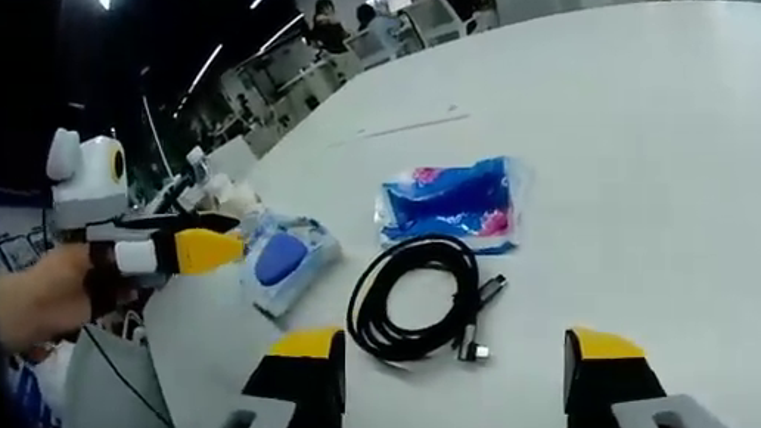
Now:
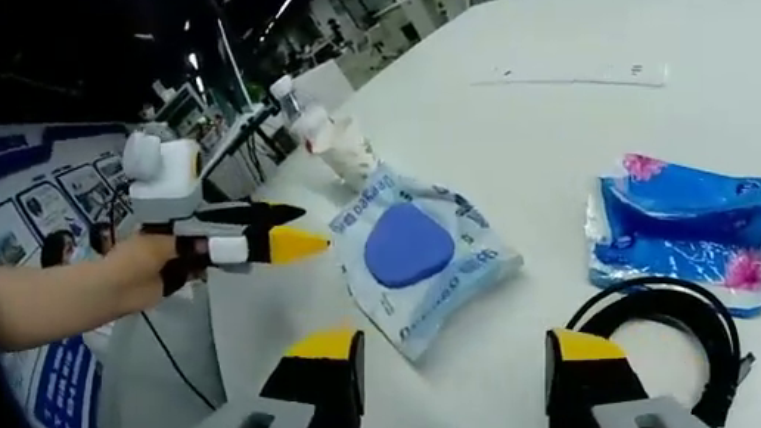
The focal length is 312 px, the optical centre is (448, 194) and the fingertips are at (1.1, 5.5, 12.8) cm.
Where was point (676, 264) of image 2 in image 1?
[441, 230]
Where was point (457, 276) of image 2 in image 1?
[303, 267]
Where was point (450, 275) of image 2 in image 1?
[300, 268]
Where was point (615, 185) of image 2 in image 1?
[398, 187]
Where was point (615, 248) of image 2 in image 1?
[402, 229]
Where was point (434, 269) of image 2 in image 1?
[293, 267]
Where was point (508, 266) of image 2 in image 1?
[328, 252]
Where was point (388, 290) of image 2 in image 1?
[268, 287]
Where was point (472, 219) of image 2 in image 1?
[318, 231]
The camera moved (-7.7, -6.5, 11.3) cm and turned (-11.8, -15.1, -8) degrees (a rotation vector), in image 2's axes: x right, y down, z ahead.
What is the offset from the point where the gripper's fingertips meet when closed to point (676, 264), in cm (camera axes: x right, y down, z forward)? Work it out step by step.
Match in image 1: (441, 230)
Lens distortion: too large to triangulate
Depth ≈ 15.3 cm
Right of the camera ≈ 14.3 cm
Down from the camera ≈ 4.4 cm
Offset = (right, down, depth) − fingertips = (14.3, 4.4, 15.3) − (1.1, 5.5, 12.8) = (13.2, -1.1, 2.5) cm
If I closed now, would that point be between the fingertips? no
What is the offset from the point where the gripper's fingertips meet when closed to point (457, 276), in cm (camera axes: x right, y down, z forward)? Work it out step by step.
Match in image 1: (303, 267)
Lens distortion: significant, but it mostly cancels in the depth
Without the rotation = (303, 267) rotated by (11.8, 15.1, 8) degrees = (392, 185)
Shift in y = 185 − 276 = -91 px
Pixels from centre = 185 − 194 = -9 px
Depth = (focal length × move down − pixels from centre × move ahead) / shift = (312 × (-6.5) − (-9) × 11.3) / (-91) = (-2028 − (-101.7)) / (-91) = -1926.3 / (-91) = 21.2 cm
Right of the camera ≈ 0.7 cm
Down from the camera ≈ 5.7 cm
Offset = (right, down, depth) − fingertips = (0.7, 5.7, 21.2) − (1.1, 5.5, 12.8) = (-0.4, 0.2, 8.4) cm
If I closed now, would that point be between the fingertips? no
